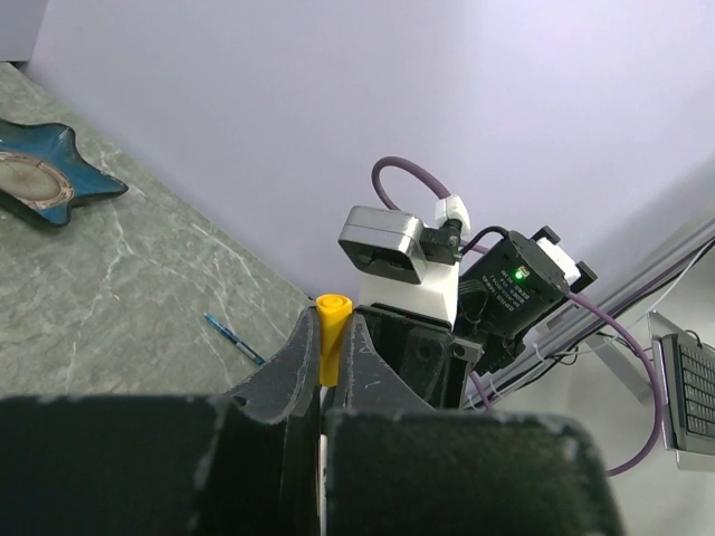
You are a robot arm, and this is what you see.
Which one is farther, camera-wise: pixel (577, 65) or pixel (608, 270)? pixel (608, 270)
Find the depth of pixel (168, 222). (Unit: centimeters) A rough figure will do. 68
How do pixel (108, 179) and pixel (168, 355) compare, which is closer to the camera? pixel (168, 355)
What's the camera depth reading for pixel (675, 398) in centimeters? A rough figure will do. 54
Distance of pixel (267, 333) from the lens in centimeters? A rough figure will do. 65
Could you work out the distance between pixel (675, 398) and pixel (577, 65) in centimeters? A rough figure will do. 47
